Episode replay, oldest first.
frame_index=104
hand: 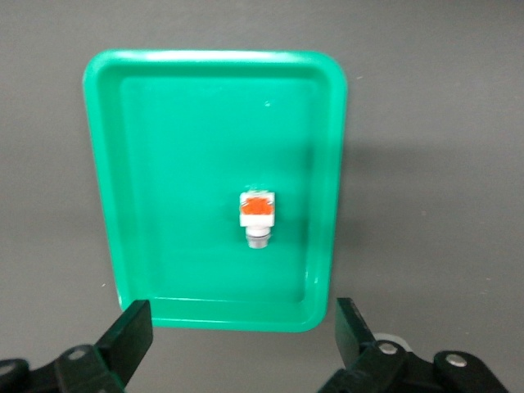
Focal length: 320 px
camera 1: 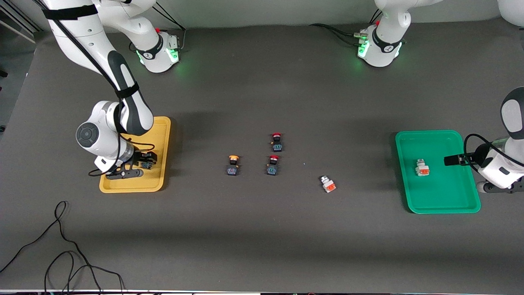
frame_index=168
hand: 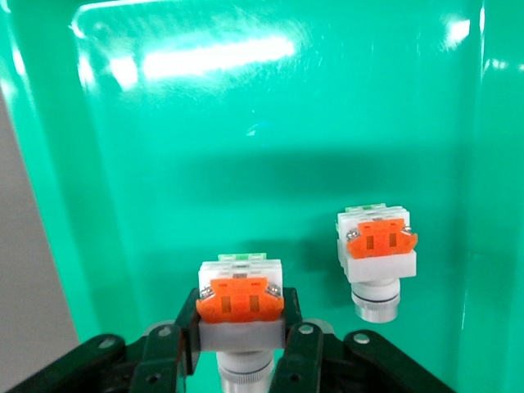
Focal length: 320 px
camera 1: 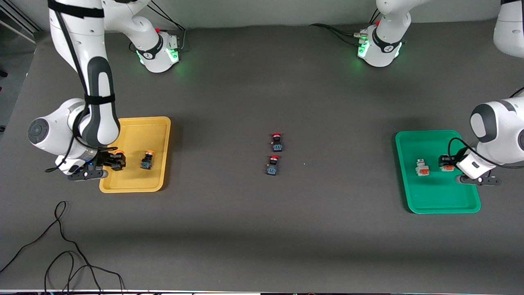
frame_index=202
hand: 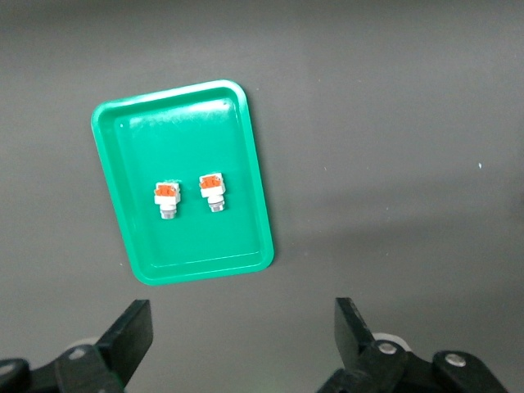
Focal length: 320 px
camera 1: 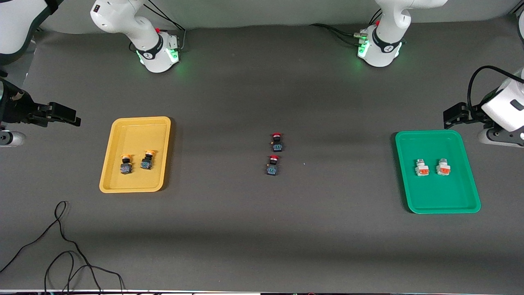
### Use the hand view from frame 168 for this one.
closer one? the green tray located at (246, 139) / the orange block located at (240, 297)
The orange block is nearer.

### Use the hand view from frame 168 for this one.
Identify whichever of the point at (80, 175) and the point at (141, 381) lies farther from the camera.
The more distant is the point at (80, 175).

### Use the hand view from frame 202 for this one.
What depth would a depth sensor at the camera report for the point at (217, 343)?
It's roughly 64.3 centimeters from the lens.

